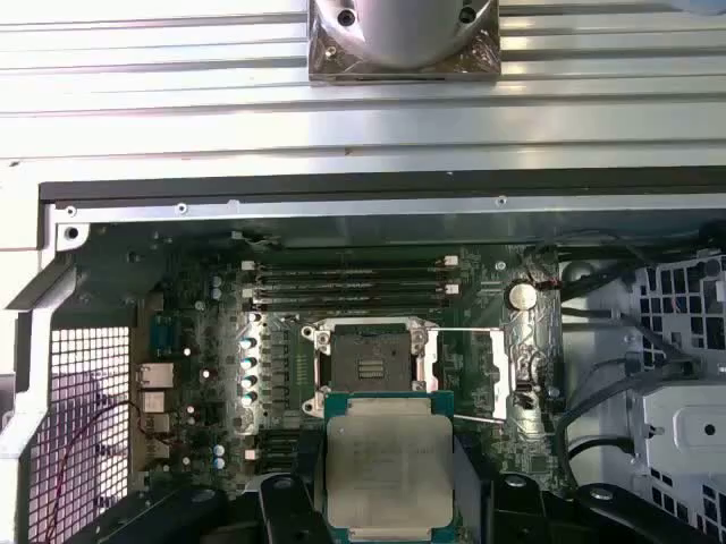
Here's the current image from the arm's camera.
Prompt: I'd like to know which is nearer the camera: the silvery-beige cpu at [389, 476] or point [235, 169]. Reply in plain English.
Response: Going with the silvery-beige cpu at [389, 476].

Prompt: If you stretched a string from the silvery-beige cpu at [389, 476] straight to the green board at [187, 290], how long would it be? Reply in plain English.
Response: Roughly 244mm in a straight line.

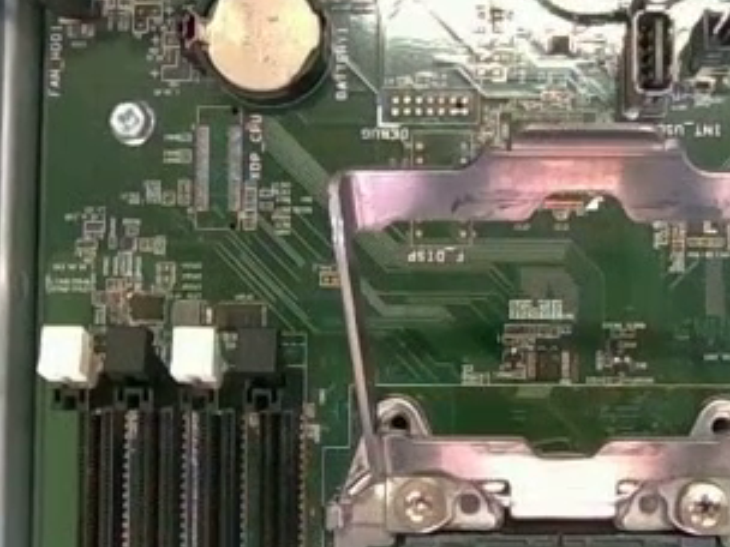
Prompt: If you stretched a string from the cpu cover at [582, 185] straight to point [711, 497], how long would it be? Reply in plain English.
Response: Roughly 56mm in a straight line.

